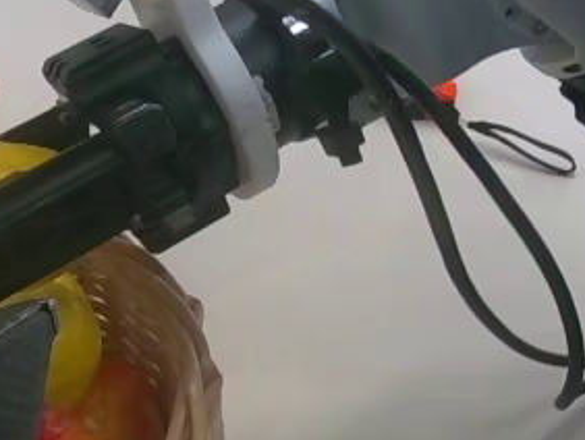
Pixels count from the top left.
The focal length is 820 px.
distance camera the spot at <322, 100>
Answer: Approx. 24.2 centimetres.
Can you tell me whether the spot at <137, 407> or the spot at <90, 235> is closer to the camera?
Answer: The spot at <90, 235>.
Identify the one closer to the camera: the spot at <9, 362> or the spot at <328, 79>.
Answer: The spot at <9, 362>.
